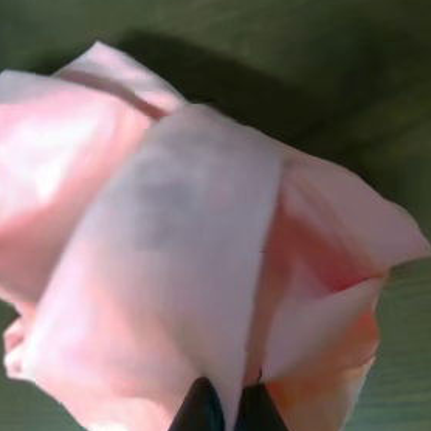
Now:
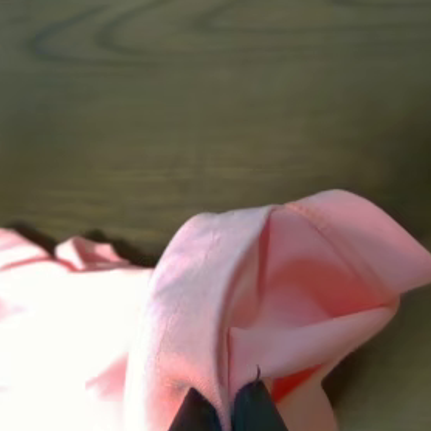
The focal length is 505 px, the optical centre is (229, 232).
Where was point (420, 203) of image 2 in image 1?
[311, 90]
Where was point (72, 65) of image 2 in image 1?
out of view
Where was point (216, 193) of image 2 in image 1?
hidden
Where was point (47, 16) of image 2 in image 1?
out of view
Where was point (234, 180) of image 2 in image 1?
hidden
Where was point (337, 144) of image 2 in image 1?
[205, 34]
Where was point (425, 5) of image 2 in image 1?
out of view
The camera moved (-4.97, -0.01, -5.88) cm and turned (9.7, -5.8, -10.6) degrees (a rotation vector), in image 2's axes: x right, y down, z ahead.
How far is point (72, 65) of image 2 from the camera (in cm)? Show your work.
In image 1: out of view, so can't triangulate
Estimated depth ≈ 52.2 cm
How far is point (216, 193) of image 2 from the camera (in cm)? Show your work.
In image 1: hidden, so can't triangulate
Estimated depth ≈ 42.7 cm
